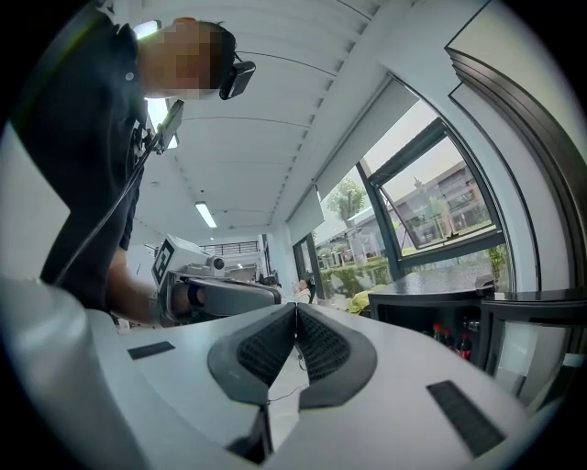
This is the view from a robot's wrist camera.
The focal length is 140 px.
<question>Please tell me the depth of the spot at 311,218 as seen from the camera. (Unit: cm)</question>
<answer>244.5 cm</answer>
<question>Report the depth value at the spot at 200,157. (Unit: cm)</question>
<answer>161.4 cm</answer>
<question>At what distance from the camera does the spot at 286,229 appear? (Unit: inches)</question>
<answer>146.0 in</answer>
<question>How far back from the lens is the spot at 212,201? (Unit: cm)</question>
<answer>268.8 cm</answer>
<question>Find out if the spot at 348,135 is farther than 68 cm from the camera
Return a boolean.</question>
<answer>True</answer>
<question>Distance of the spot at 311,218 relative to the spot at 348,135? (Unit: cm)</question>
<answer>142.7 cm</answer>
